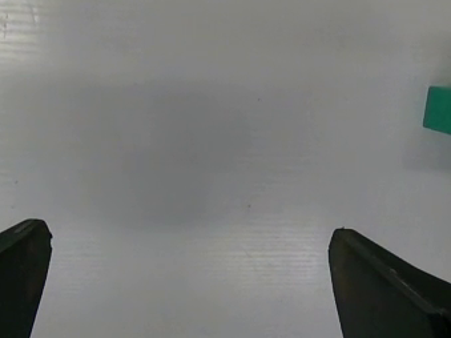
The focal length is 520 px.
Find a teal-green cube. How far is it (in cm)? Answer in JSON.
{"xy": [445, 100], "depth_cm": 35.2}
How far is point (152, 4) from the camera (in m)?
0.301
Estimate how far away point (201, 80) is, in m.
0.320
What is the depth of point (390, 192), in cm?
38.0
